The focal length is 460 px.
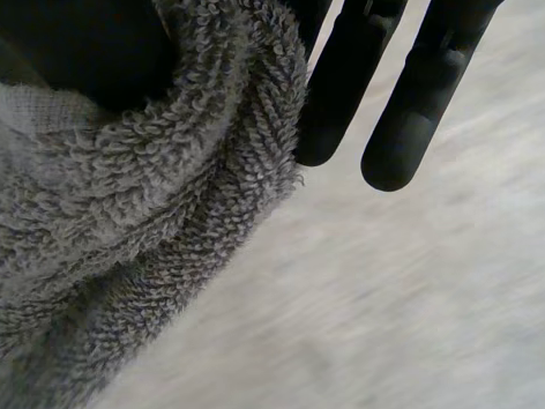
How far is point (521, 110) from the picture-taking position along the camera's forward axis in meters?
0.683

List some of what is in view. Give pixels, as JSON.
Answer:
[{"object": "towel", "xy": [114, 228]}]

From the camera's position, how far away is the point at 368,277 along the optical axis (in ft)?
1.947

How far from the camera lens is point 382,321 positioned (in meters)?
0.582

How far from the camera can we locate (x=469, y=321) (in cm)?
59.9

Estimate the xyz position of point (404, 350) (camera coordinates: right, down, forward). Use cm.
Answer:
(16.2, 17.9, 58.0)

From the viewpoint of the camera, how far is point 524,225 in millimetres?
653

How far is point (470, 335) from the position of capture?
59.8cm

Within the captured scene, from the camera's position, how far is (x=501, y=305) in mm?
622

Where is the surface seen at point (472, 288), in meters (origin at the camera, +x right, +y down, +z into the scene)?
(0.261, 0.108, 0.612)

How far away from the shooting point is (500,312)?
2.032ft
